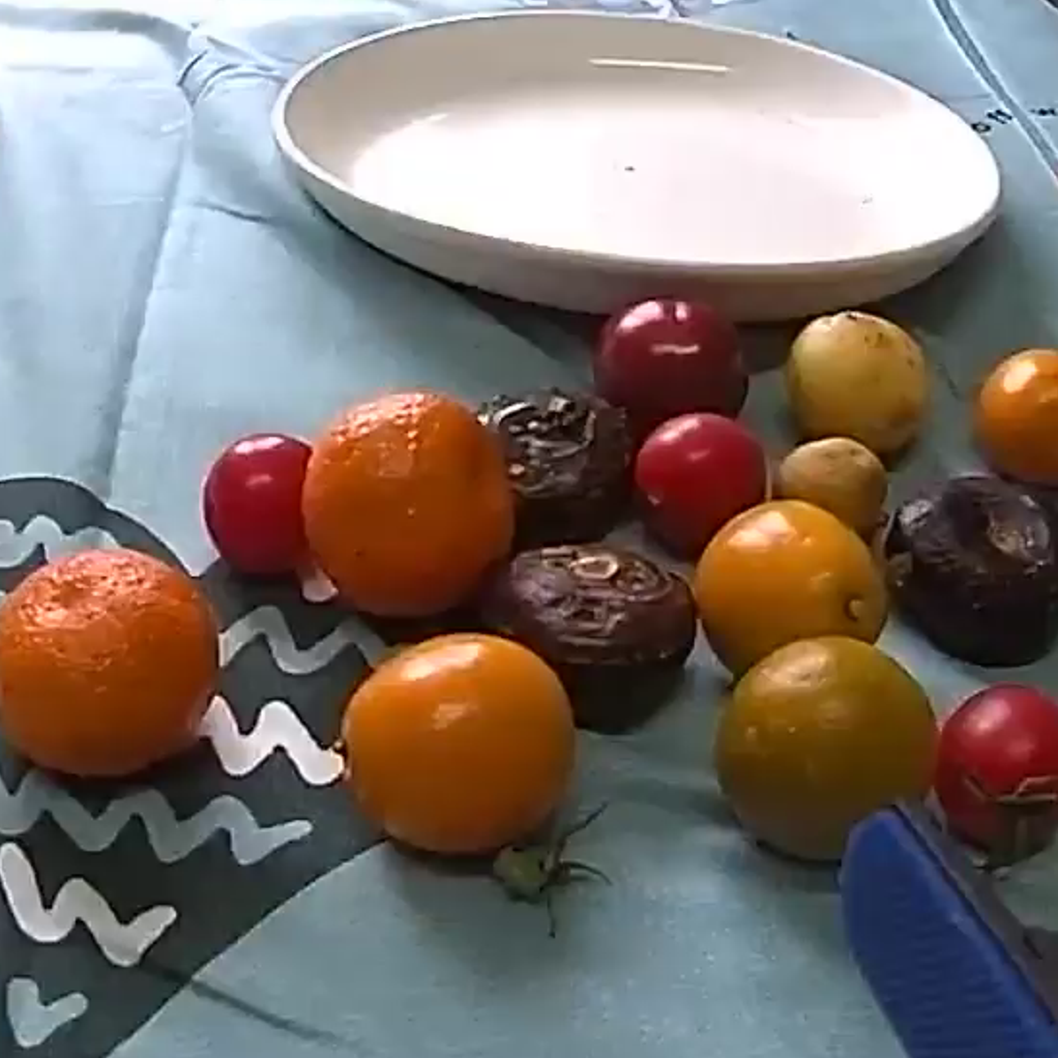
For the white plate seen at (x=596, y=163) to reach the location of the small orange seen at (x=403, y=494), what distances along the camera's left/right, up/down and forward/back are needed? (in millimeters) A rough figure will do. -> 81 mm left; 119 mm down; 195 mm back
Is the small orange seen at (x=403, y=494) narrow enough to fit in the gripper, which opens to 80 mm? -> yes
